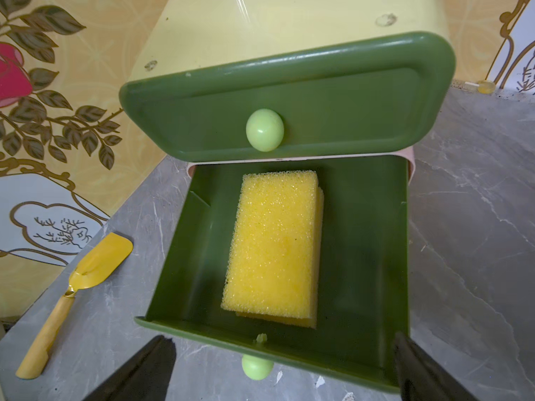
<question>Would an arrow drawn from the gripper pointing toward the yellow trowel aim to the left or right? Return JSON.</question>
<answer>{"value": "left"}</answer>
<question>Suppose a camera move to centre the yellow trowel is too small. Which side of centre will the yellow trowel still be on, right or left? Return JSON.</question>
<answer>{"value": "left"}</answer>
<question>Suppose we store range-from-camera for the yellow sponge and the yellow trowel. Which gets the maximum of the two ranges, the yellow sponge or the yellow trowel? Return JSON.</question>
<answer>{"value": "the yellow trowel"}</answer>
